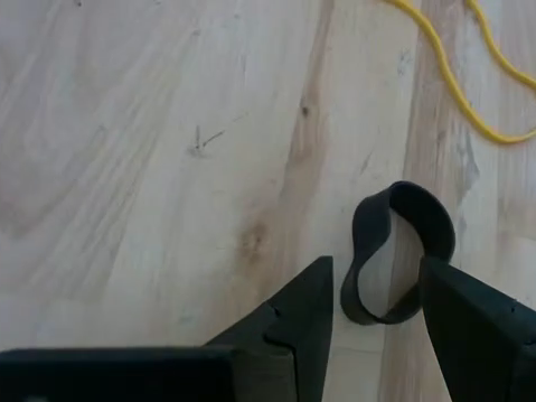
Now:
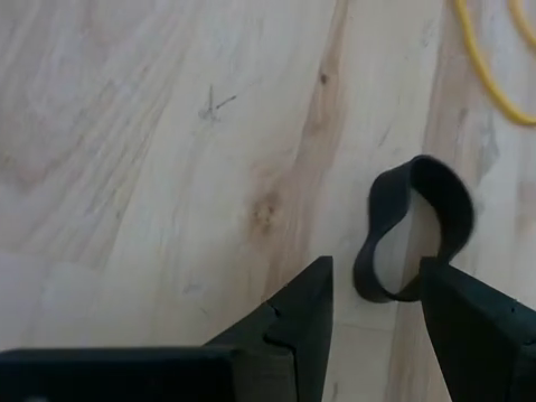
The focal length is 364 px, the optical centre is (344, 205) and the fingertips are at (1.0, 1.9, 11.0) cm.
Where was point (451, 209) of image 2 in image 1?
[432, 230]
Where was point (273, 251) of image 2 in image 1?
[261, 279]
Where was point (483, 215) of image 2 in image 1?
[466, 233]
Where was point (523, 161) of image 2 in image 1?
[501, 179]
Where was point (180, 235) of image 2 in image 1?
[172, 268]
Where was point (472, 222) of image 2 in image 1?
[454, 241]
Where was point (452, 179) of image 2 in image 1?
[432, 202]
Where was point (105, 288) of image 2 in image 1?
[100, 322]
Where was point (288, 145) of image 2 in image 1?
[272, 176]
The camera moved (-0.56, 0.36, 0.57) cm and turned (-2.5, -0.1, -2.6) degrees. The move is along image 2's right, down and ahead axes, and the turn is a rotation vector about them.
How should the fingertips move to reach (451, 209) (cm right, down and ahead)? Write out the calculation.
Match in image 1: (432, 230)
Lens distortion: small
Without the rotation = (432, 230) rotated by (2.5, 0.1, 2.6) degrees = (432, 218)
Parallax in x = 432 - 451 = -19 px
Pixels from centre = 432 - 344 = 88 px
Depth = (focal length * move right - pixels from centre * move ahead) / parallax = (364 * (-0.56) - 88 * 0.57) / (-19) = (-203.84 - 50.16) / (-19) = -254 / (-19) = 13.4 cm
Right of the camera = (x - centre x) * depth / focal length = (451 - 344) * 13.4 / 364 = 3.9 cm
Down from the camera = (y - centre y) * depth / focal length = (209 - 205) * 13.4 / 364 = 0.1 cm
Offset = (right, down, depth) - fingertips = (3.9, 0.1, 13.4) - (1.0, 1.9, 11.0) = (2.9, -1.8, 2.4) cm
Would the fingertips close on that exact spot? no
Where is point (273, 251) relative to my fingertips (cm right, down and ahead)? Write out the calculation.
Match in image 1: (261, 279)
Lens distortion: small
Without the rotation = (261, 279) rotated by (2.5, 0.1, 2.6) degrees = (259, 259)
Parallax in x = 259 - 273 = -14 px
Pixels from centre = 259 - 344 = -85 px
Depth = (focal length * move right - pixels from centre * move ahead) / parallax = (364 * (-0.56) - (-85) * 0.57) / (-14) = (-203.84 - (-48.45)) / (-14) = -155.39 / (-14) = 11.1 cm
Right of the camera = (x - centre x) * depth / focal length = (273 - 344) * 11.1 / 364 = -2.2 cm
Down from the camera = (y - centre y) * depth / focal length = (251 - 205) * 11.1 / 364 = 1.4 cm
Offset = (right, down, depth) - fingertips = (-2.2, 1.4, 11.1) - (1.0, 1.9, 11.0) = (-3.2, -0.5, 0.1) cm
Would the fingertips close on that exact spot? maybe
